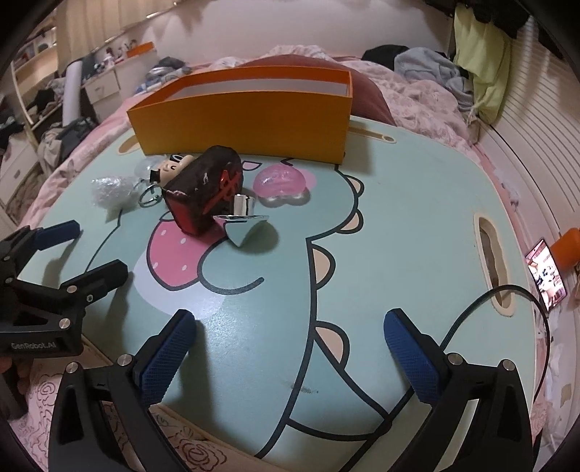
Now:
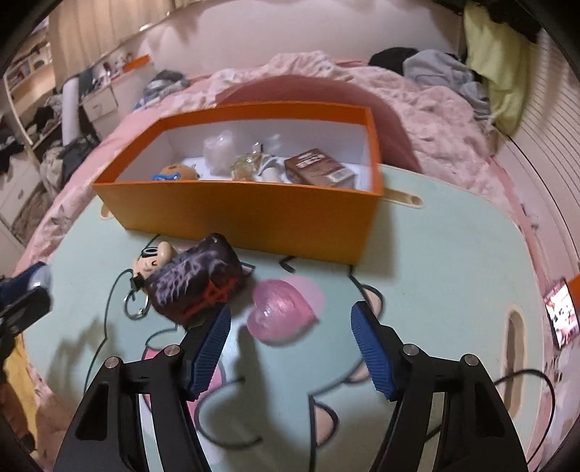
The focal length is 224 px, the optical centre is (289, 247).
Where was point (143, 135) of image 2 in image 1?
[168, 86]
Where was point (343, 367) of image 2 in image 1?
[336, 221]
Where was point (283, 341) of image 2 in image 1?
[282, 203]
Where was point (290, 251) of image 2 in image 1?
[286, 153]
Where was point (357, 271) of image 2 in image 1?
[342, 168]
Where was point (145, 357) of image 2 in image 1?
[155, 230]
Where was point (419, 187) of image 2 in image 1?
[392, 133]
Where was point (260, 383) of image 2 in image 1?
[262, 233]
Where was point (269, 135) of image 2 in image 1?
hidden
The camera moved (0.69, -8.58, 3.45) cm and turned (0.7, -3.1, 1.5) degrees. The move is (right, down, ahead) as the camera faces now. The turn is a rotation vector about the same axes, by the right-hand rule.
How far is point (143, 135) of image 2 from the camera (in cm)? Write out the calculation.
Same point in image 1: (168, 86)
Lens distortion: too large to triangulate
Depth by eye ~ 18.9 cm
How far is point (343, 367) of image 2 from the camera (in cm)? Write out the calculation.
Same point in image 1: (336, 221)
Lens distortion: too large to triangulate
Depth by eye ~ 11.4 cm
